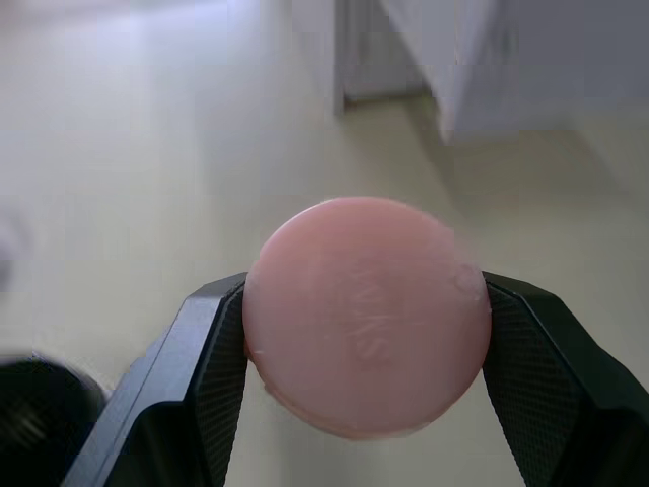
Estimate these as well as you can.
**Question:** How far is the round pink makeup sponge located at <367, 316> from me, looking through this camera? Roughly is fine.
**Answer:** 8 cm

**Question:** Tell me the distance from the viewpoint to the spot at <325, 78>. Roughly is fine.
**Answer:** 19 cm

**Question:** distance camera the spot at <213, 17>
Roughly is fine.
**Answer:** 23 cm

**Question:** How far back from the lens is the spot at <302, 181>? Roughly is fine.
**Answer:** 17 cm

**Question:** The spot at <256, 22> to the round pink makeup sponge located at <367, 316>, how far? Roughly is fine.
**Answer:** 21 cm

